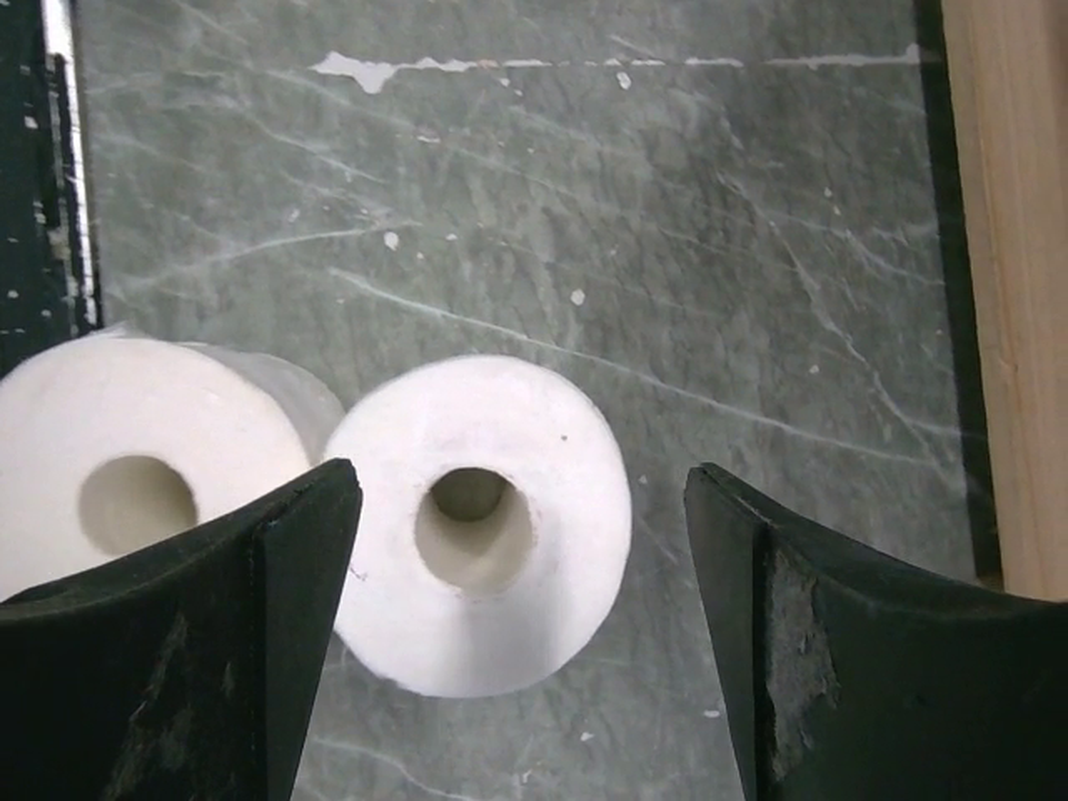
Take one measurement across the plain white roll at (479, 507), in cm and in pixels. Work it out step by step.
Real span ~ 10.8 cm
Endpoints: (471, 358), (490, 695)
Apparent span = sqrt((490 - 471)**2 + (695 - 358)**2) = 338 px
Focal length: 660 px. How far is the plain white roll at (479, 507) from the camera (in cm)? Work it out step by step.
Distance = focal length * real span / apparent span = 660 * 10.8 / 338 = 21.1 cm
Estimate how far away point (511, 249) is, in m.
0.32
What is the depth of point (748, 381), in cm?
33.9
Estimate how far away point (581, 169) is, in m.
0.33
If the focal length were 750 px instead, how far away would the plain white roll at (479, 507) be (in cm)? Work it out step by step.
Distance = focal length * real span / apparent span = 750 * 10.8 / 338 = 24.0 cm
